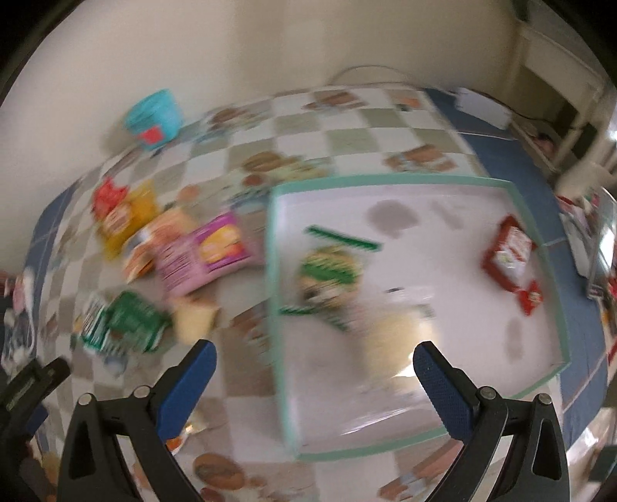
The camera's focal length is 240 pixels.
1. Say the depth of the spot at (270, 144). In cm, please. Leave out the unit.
28.4
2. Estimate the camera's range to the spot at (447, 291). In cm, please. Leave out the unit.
19.3
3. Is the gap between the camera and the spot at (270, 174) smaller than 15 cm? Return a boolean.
False
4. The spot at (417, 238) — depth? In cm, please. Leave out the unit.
21.5
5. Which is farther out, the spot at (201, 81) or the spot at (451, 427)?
spot at (201, 81)
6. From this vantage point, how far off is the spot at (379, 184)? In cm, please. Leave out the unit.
22.1
